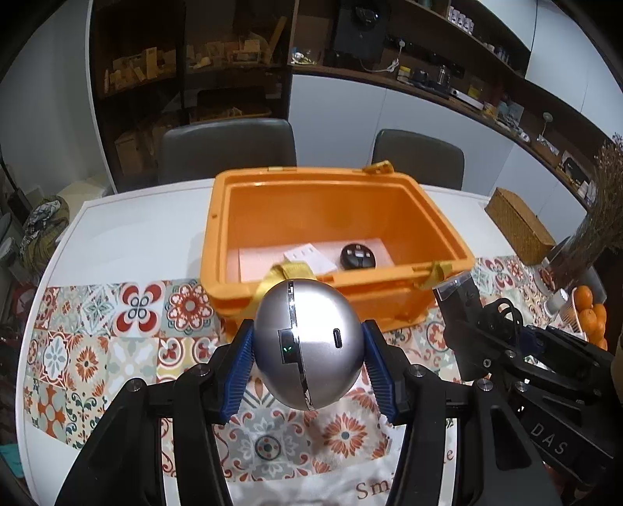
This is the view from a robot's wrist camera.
(1) Is the point at (x=428, y=166) or the point at (x=113, y=334) the nearer one?
Solution: the point at (x=113, y=334)
(2) How far away from the viewer does the point at (x=513, y=222) sit?
Solution: 51 centimeters
(3) How far is the point at (x=513, y=222) to the point at (x=164, y=231)?
Solution: 90 centimeters
(4) What depth does the camera see the point at (x=300, y=443) at?
Solution: 22 centimeters
(5) At what distance from the camera does the point at (x=218, y=125) appear?
Solution: 51 centimeters
